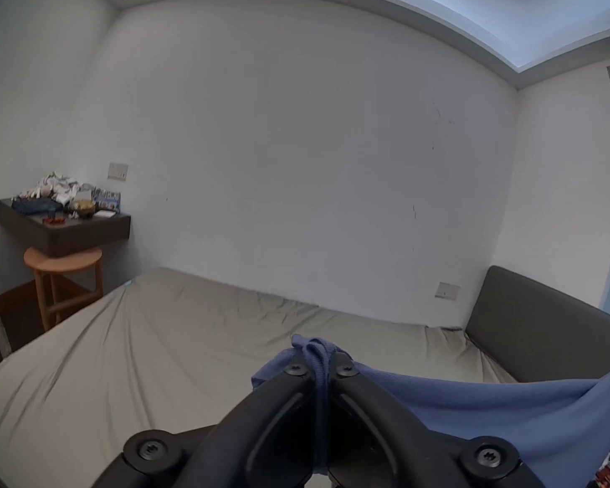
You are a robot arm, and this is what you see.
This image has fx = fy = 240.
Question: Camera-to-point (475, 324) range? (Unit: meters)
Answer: 1.21

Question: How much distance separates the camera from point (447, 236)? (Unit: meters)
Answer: 1.24

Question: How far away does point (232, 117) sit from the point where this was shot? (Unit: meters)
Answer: 1.12

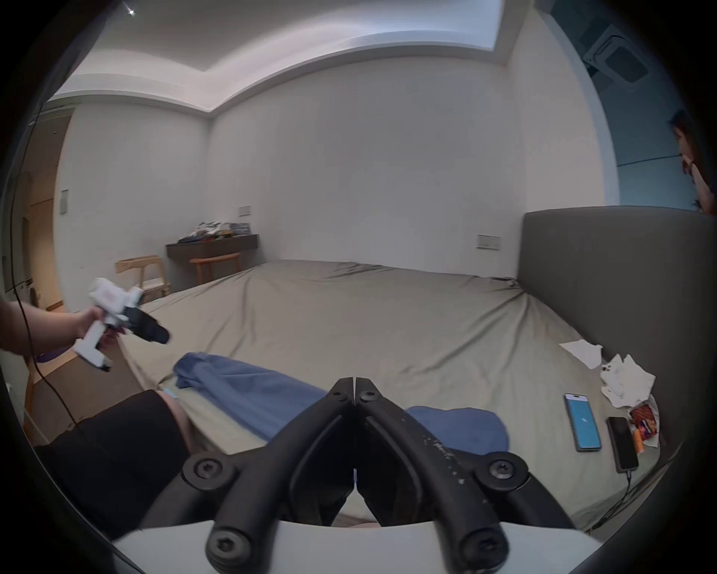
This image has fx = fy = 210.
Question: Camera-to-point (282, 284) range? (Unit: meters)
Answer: 1.12

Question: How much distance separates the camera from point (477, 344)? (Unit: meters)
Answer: 0.56

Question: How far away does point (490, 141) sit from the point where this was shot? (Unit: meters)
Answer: 1.09

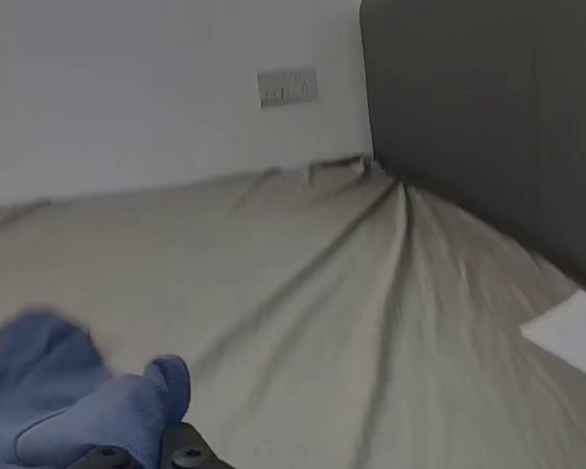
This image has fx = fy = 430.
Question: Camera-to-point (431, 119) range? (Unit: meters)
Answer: 0.97

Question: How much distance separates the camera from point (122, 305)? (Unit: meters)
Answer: 0.51

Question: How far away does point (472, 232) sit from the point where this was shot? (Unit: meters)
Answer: 0.71

